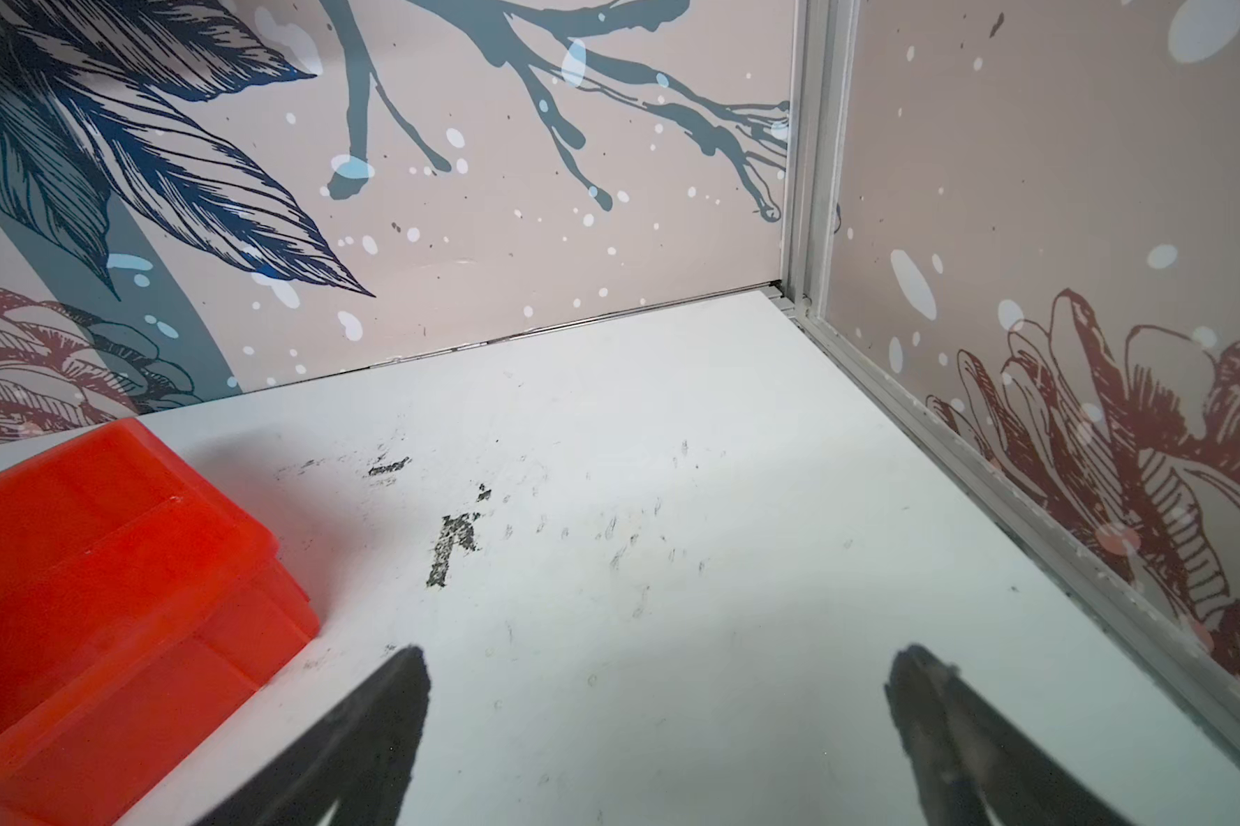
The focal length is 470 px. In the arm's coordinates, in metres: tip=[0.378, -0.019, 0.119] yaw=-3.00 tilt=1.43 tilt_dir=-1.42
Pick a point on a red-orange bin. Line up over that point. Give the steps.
Red-orange bin: at (140, 545)
Where the gripper would land: below the picture
Error right in the picture ≈ -0.310 m
Error up in the picture ≈ 0.136 m
Picture right, in the arm's axes = (cos(yaw), sin(yaw)) = (cos(-3.00), sin(-3.00)) = (-0.990, -0.141)
Picture up, in the arm's axes = (-sin(yaw), cos(yaw)) = (0.141, -0.990)
Move = error right × picture right + error up × picture up = -0.310 × (-0.990, -0.141) + 0.136 × (0.141, -0.990) = (0.326, -0.091) m
Goal = tip + move = (0.378, -0.019) + (0.326, -0.091) = (0.704, -0.110) m
Length of the move = √(0.326² + (-0.091)²) = 0.338 m
Lined up before moving (within 0.02 m)? 0.338 ≥ 0.02, so no
